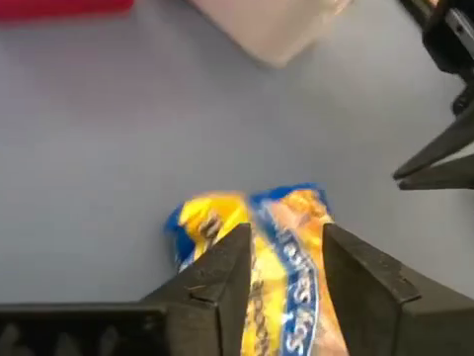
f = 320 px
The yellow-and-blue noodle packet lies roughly 7cm from the fingertips.
